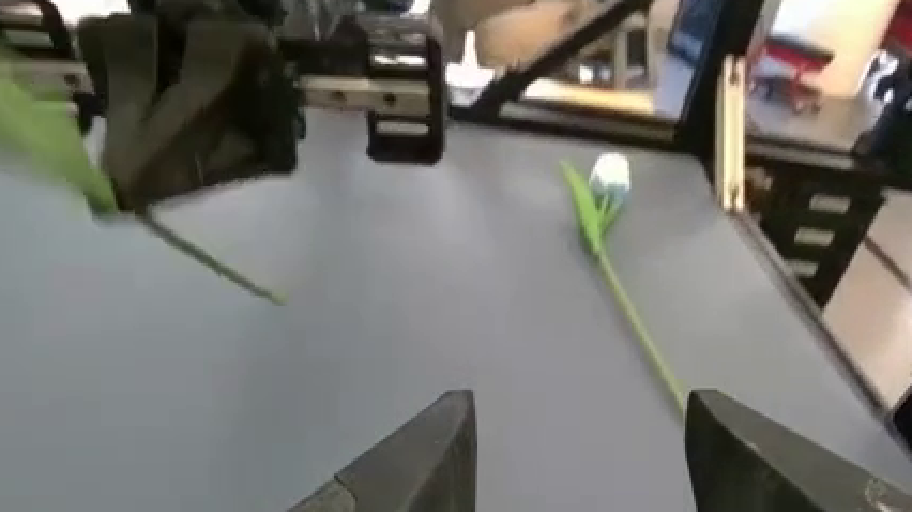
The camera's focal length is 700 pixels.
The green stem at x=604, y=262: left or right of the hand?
right
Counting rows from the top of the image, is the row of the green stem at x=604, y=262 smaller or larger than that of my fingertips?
smaller
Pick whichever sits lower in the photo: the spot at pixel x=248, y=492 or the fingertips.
the spot at pixel x=248, y=492
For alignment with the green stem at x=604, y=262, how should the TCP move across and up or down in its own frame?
5.2 cm to the right, 9.0 cm down
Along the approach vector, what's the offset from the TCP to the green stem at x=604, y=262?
39.5 cm
